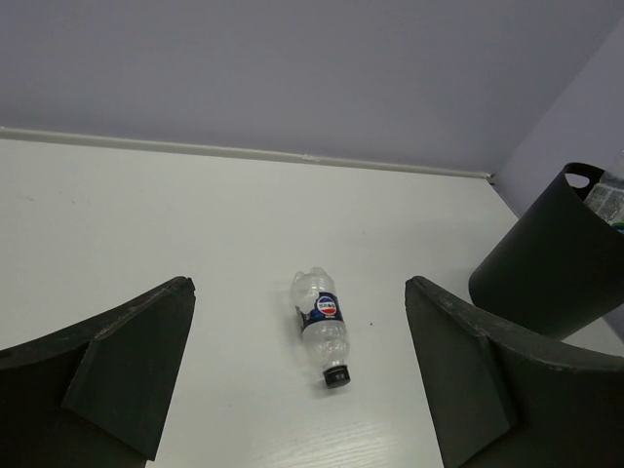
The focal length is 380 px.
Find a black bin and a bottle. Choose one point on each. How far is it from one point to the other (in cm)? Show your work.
Black bin: pixel (551, 278), depth ≈ 53.4 cm
Bottle: pixel (313, 290), depth ≈ 49.4 cm
Difference in the image plane ≈ 33.6 cm
Depth difference = 53.4 - 49.4 = 4.0 cm
Straight-line distance = sqrt(difference in the image plane^2 + depth difference^2) = sqrt(33.6^2 + 4.0^2) = 33.8 cm
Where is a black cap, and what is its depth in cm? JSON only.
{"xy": [336, 375], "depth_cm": 44.8}
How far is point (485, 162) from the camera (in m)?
1.00
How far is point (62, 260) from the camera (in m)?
0.47
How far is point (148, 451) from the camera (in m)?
0.11
